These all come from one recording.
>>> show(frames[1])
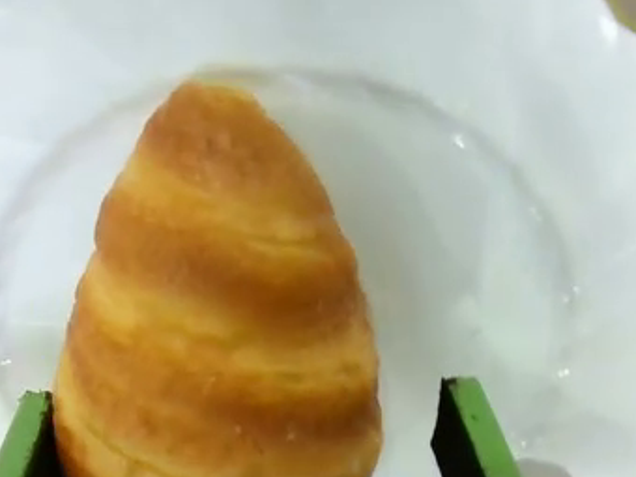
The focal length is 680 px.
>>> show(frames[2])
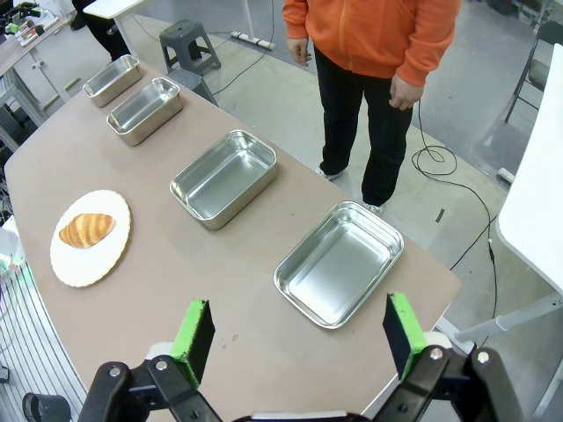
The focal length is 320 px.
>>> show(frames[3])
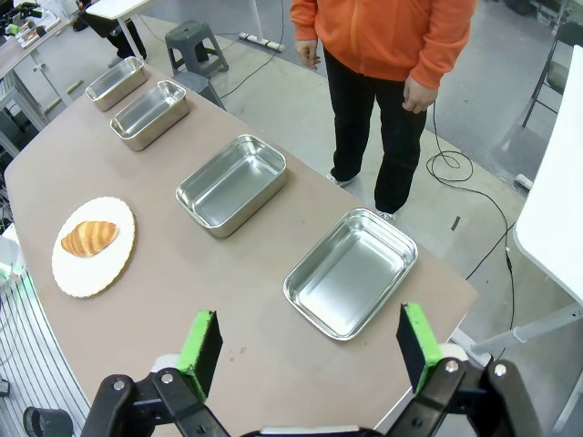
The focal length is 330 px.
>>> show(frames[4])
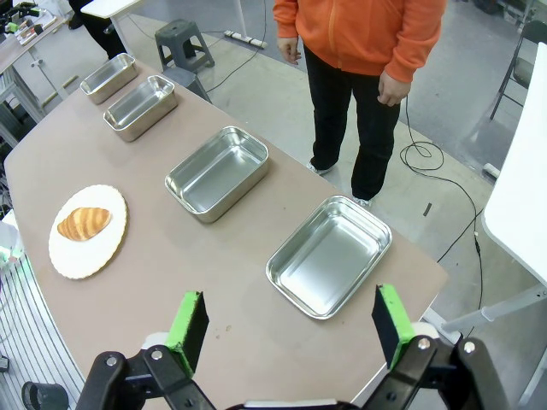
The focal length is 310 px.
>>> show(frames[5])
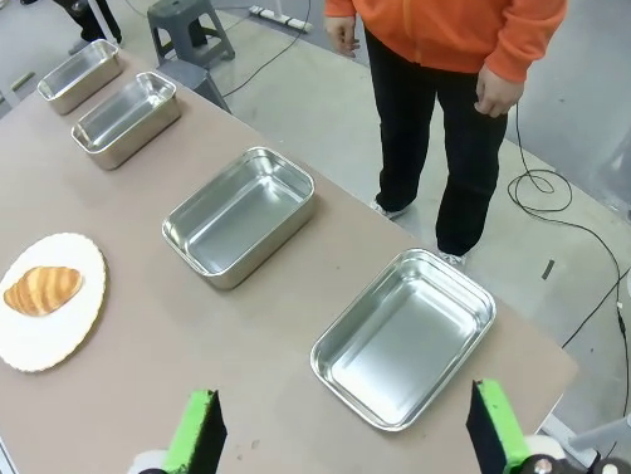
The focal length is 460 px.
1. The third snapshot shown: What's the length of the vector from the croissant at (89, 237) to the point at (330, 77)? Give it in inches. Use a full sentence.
The actual distance between the croissant at (89, 237) and the point at (330, 77) is close to 35.4 in.
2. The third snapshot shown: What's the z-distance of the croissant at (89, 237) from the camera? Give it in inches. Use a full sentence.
The croissant at (89, 237) sits 22.0 in from the camera.
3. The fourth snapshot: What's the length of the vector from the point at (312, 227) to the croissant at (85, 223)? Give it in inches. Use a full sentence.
The croissant at (85, 223) lies at a distance from the point at (312, 227) of about 18.0 in.
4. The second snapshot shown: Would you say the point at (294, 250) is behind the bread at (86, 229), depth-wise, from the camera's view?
no
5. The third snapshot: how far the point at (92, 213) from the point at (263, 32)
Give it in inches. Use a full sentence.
The segment joining the point at (92, 213) and the point at (263, 32) has a length of 96.3 in.
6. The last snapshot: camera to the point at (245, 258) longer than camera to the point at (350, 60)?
no
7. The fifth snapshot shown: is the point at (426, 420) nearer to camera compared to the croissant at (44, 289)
yes
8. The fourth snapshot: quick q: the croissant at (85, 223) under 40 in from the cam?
yes
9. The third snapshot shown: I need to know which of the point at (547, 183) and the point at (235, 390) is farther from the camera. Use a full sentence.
Out of the point at (547, 183) and the point at (235, 390), the one further from the camera is the point at (547, 183).
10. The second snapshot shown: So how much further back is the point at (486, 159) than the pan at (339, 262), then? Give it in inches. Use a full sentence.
Subtracting the depth of the pan at (339, 262) from that of the point at (486, 159) gives 42.5 in.
